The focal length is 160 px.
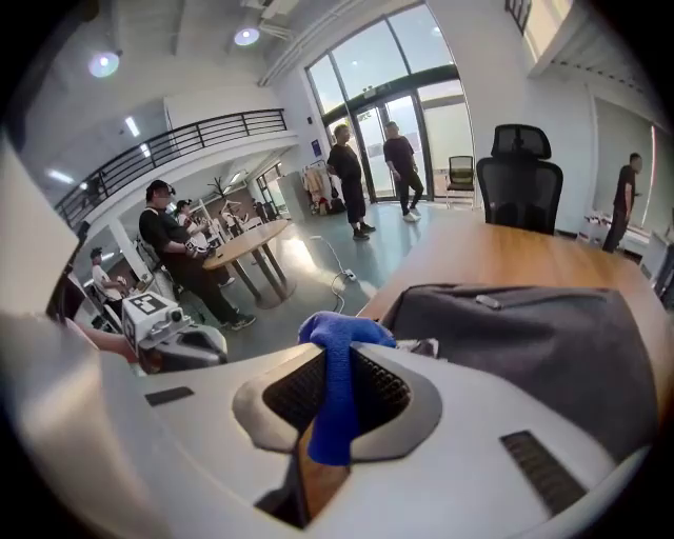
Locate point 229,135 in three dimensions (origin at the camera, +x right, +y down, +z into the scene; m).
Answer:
(-2.923, -3.454, 3.068)

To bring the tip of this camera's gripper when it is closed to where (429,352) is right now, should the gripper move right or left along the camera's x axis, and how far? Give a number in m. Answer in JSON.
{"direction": "right", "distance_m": 0.120}

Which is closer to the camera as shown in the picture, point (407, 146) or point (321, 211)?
point (407, 146)

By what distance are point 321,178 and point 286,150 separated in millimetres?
1909

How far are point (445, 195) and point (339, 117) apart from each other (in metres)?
3.308

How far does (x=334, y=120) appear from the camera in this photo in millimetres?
3424

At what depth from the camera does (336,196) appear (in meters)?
4.433

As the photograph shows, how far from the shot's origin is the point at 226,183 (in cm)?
479.4

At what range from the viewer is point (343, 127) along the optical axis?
76.40 inches

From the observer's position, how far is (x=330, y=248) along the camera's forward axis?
2590mm

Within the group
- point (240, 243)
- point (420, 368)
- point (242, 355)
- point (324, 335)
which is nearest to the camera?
point (420, 368)

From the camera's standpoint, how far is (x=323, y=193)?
15.395 feet

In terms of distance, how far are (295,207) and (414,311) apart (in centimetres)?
566.2

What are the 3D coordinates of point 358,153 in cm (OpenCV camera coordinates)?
(54.6, -292.4, 369.6)

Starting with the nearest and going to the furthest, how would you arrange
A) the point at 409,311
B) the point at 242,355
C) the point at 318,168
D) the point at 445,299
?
1. the point at 445,299
2. the point at 409,311
3. the point at 242,355
4. the point at 318,168

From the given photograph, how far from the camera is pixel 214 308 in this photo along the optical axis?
1400 mm

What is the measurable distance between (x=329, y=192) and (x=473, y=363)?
4.960 m

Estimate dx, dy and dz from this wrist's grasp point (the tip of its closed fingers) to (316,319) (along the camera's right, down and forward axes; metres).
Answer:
(-0.009, -0.011, 0.009)

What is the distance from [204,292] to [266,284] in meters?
0.965

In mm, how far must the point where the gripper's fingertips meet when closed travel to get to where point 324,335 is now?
9

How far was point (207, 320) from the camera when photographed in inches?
72.86

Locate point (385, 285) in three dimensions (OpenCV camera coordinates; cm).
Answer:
(13.1, 6.0, 42.1)

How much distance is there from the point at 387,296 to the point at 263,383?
1.209 feet

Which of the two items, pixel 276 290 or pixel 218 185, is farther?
pixel 218 185

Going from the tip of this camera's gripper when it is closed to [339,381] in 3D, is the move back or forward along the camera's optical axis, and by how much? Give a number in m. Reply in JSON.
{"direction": "back", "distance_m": 0.021}

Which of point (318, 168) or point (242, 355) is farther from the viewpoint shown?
point (318, 168)

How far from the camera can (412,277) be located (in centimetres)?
41.6
